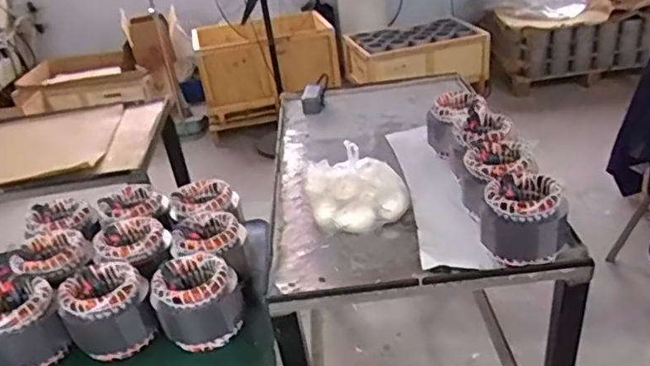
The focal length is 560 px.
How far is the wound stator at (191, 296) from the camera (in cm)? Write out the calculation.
Edge pixels: (197, 253), (197, 352)
Real span: about 18.0 cm
Span in the image = 352 - 253 = 99 px
Depth = focal length * real span / span in the image = 560 * 18.0 / 99 = 101.8 cm
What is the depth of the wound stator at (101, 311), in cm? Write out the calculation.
Edge pixels: (58, 312), (153, 312)
Real span: about 17.0 cm
Span in the image = 153 - 58 = 95 px
Depth = focal length * real span / span in the image = 560 * 17.0 / 95 = 100.2 cm
